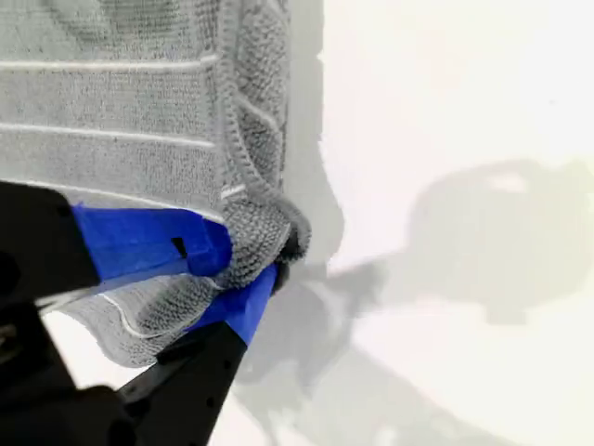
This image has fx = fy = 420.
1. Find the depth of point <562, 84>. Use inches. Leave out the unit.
4.7
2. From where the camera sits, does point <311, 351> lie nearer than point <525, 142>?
no
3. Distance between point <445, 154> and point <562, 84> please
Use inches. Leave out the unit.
1.4
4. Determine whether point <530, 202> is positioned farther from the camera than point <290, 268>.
no
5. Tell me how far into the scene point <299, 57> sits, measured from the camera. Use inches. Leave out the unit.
5.5
